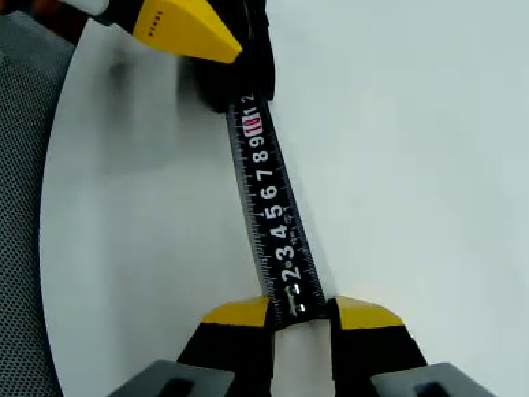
Prompt: Estimate depth: the tape measure.
Options: 123 millimetres | 59 millimetres
Response: 123 millimetres

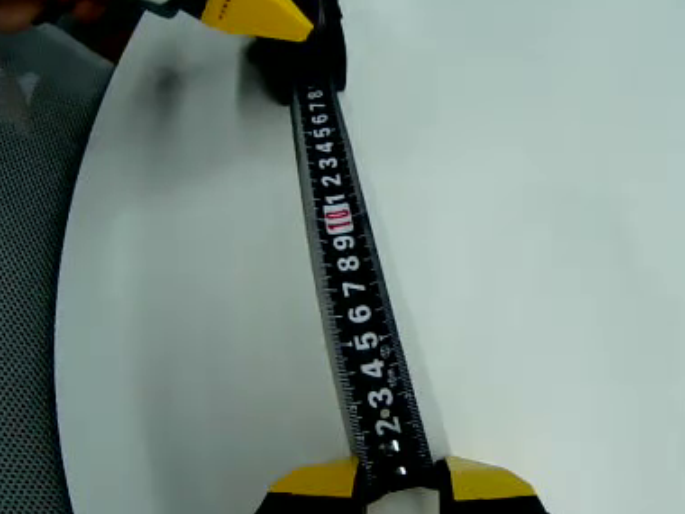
Prompt: Estimate depth: the tape measure.
Options: 127 millimetres | 38 millimetres | 21 millimetres | 70 millimetres
Response: 127 millimetres

